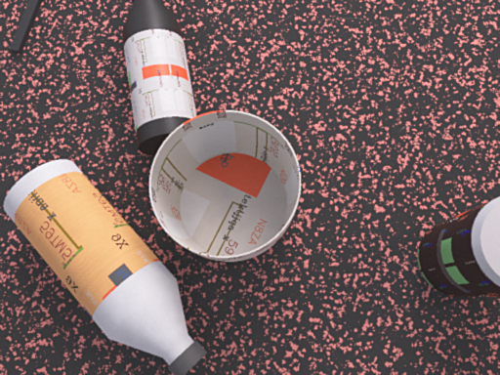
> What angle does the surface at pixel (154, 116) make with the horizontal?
10°
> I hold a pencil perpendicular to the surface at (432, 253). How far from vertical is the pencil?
90°
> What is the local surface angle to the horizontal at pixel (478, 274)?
90°
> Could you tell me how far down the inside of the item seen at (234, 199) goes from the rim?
0.09 m
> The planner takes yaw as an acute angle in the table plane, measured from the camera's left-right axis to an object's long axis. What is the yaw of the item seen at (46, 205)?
47°
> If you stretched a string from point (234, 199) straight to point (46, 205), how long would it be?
0.16 m
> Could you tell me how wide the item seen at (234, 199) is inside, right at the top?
0.11 m
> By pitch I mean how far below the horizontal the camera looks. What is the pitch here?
76°
